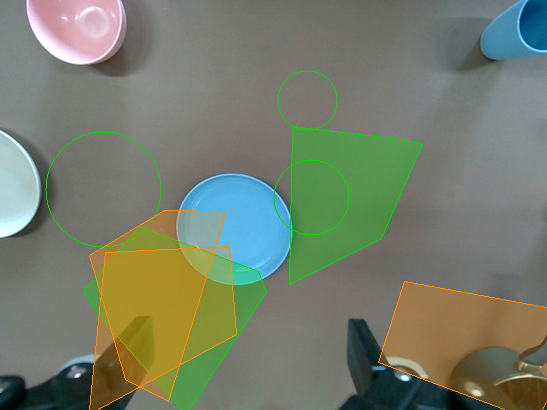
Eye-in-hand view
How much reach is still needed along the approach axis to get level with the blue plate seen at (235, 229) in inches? 16.4 inches.
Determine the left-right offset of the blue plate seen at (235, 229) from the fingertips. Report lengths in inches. Left: 2.2 inches.
